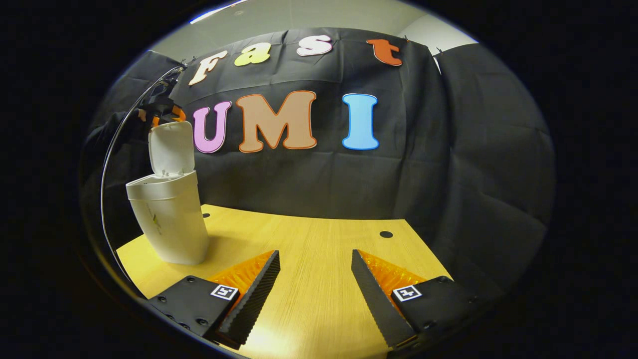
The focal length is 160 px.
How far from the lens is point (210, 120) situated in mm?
637

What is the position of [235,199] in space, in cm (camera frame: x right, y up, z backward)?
(-40.2, -2.5, -77.1)

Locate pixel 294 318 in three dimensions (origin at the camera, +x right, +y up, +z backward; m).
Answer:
(-0.040, -0.281, -0.236)

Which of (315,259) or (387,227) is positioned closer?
(315,259)

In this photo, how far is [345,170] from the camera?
26.61 inches

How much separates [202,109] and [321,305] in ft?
3.451

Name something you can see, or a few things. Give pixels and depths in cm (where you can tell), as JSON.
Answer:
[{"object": "table", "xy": [309, 250], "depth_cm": 49.8}, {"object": "bin", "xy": [169, 219]}]

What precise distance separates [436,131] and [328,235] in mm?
740

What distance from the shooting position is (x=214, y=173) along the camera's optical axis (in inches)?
28.85

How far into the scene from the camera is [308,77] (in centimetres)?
54.9

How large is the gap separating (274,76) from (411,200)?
0.934 meters

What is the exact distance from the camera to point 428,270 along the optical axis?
34.9cm

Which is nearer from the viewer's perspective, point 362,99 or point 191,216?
point 191,216

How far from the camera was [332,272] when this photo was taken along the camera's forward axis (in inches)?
15.51

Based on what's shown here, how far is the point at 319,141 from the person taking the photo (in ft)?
2.115

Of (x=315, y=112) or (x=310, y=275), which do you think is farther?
(x=315, y=112)

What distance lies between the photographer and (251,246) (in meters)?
0.495

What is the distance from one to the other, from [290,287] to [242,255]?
199mm
